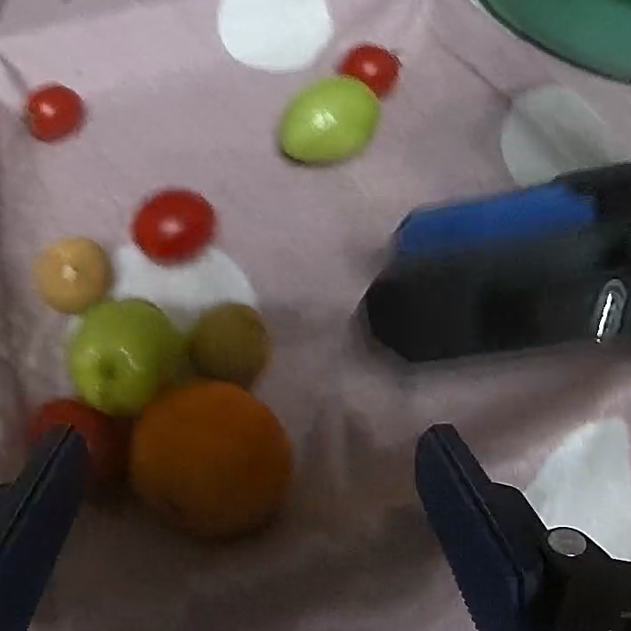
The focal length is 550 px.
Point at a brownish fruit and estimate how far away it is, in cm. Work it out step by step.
Location: (228, 343)
Opposite edges: (189, 331), (270, 353)
Span in pixels = √((270 - 189)² + (353 - 331)²) = 84 px
True span ≈ 2.6 cm
Distance = focal length × true span / span in pixels = 550 × 2.6 / 84 = 17.0 cm
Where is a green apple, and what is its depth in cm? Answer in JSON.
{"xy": [124, 355], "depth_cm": 14.0}
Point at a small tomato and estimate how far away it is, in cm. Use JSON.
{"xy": [370, 68], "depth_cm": 25.1}
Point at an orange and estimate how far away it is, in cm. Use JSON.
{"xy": [210, 457], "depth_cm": 12.5}
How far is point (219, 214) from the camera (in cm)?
21.9
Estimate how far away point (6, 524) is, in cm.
7.7
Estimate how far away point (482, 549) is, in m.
0.074
